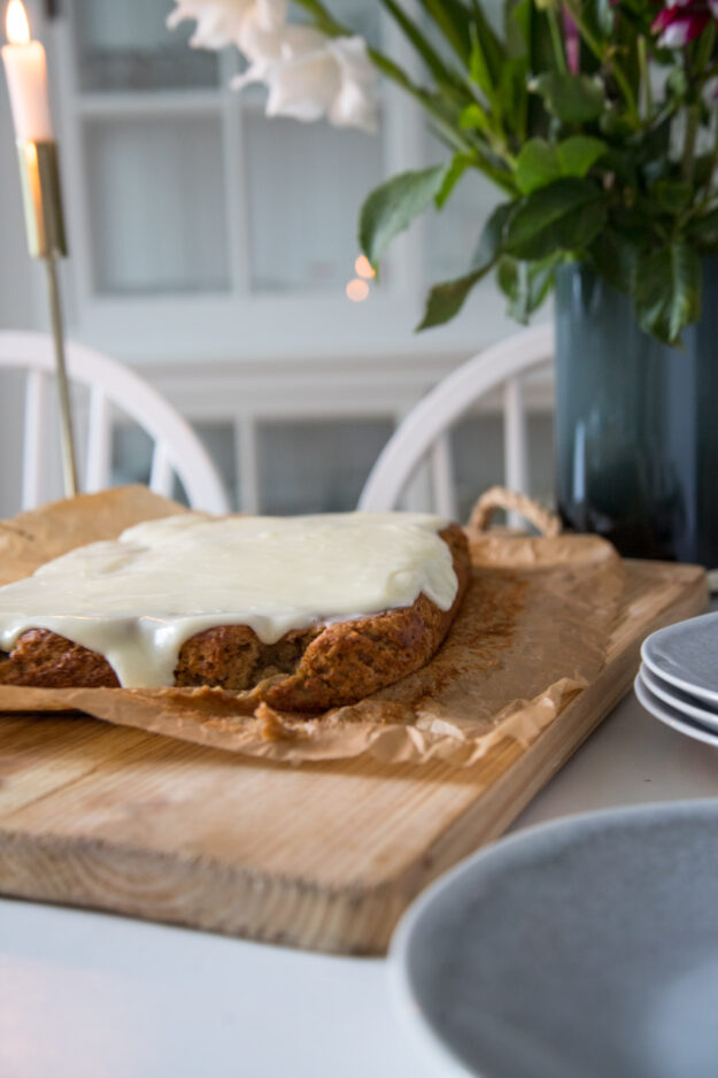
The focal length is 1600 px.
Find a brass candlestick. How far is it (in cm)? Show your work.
Pixel: (48, 253)
Endpoints: (35, 143), (72, 494)
Size in the image = √((72 − 35)² + (494 − 143)²) = 353 px
Physical size ≈ 26.3 cm
Distance = focal length × physical size ÷ size in the image = 1600 × 26.3 ÷ 353 = 119.2 cm
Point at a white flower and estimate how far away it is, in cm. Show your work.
Pixel: (313, 76)
Endpoints: (242, 47), (376, 102)
Size in the image = √((376 − 242)² + (102 − 47)²) = 145 px
Physical size ≈ 10.0 cm
Distance = focal length × physical size ÷ size in the image = 1600 × 10.0 ÷ 145 = 110.3 cm
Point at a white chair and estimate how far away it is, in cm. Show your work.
Pixel: (448, 412)
Endpoints: (365, 510), (551, 336)
Size in the image = √((551 − 365)² + (510 − 336)²) = 255 px
Physical size ≈ 23.3 cm
Distance = focal length × physical size ÷ size in the image = 1600 × 23.3 ÷ 255 = 146.2 cm
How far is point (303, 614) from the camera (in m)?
0.884
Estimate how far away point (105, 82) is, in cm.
211.8
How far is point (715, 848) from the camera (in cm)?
70.0
